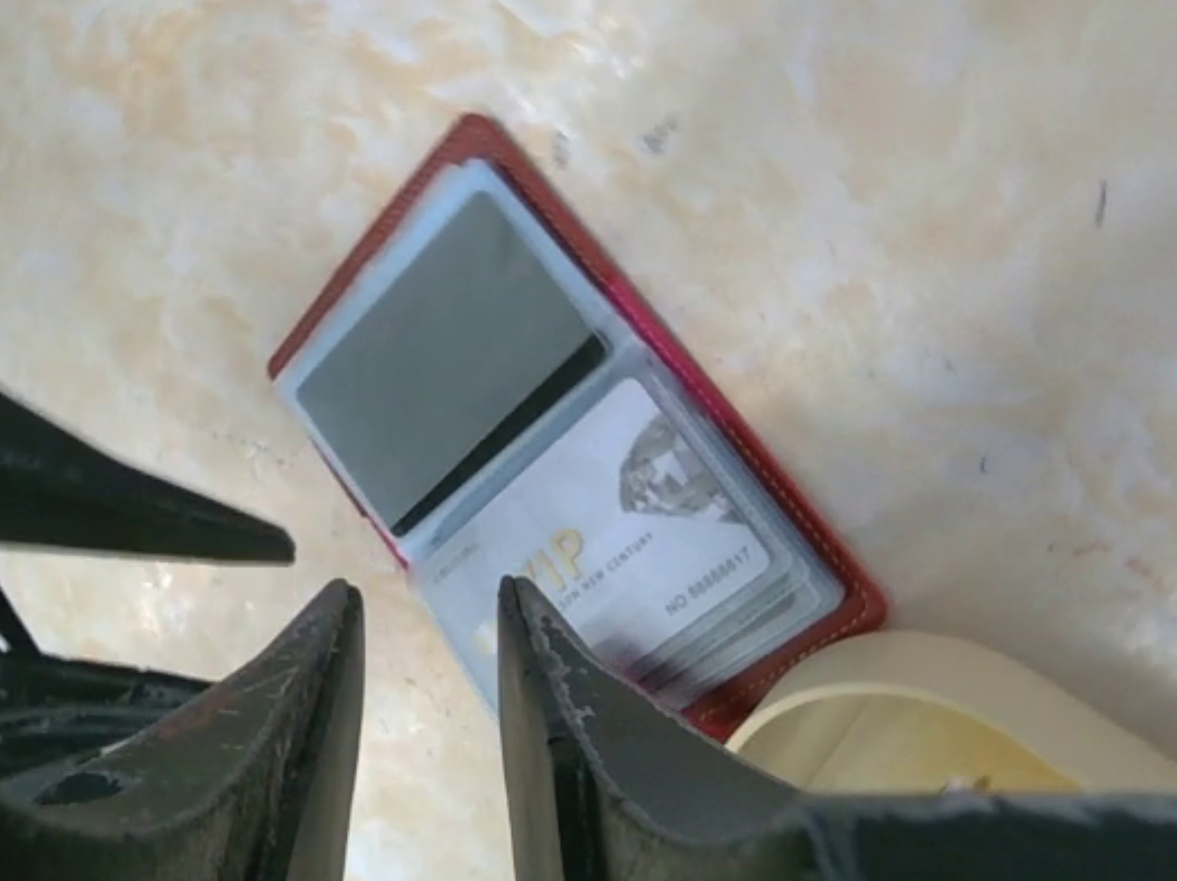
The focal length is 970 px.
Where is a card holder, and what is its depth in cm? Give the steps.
Position in the image: (543, 456)
Opposite edges: (410, 580), (690, 355)
Size in pixels = √((690 − 410)² + (580 − 355)²) = 359 px
Real size ≈ 9.7 cm
Depth = focal length × real size / size in pixels = 970 × 9.7 / 359 = 26.2 cm
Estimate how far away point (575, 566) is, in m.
0.238
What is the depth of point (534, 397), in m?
0.243
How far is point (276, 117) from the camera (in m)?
0.285
